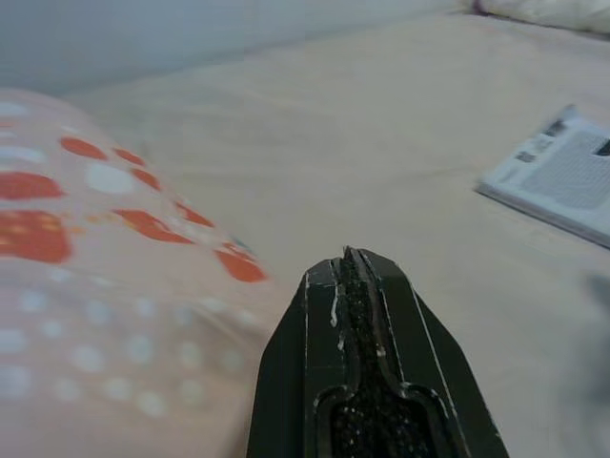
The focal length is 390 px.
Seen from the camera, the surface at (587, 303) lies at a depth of 26cm.
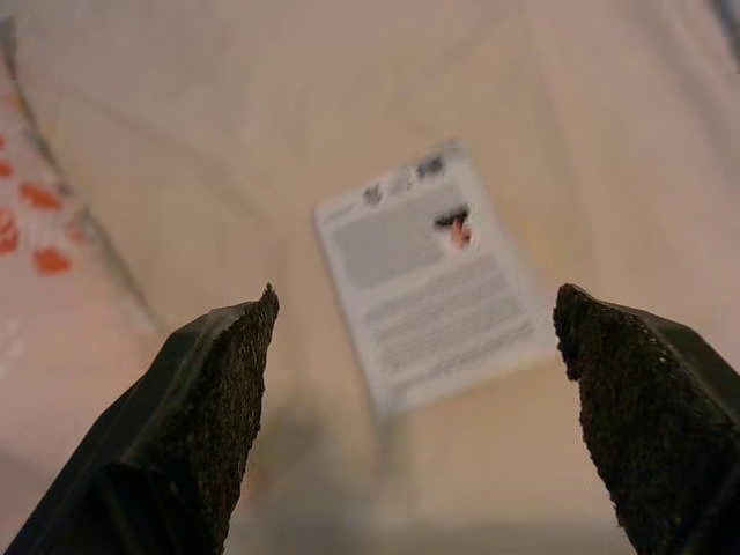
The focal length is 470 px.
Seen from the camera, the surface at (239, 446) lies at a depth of 8cm.
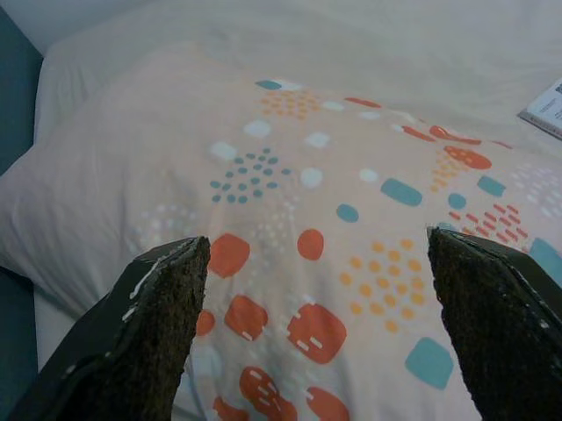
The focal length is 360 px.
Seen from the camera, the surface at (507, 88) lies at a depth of 49cm.
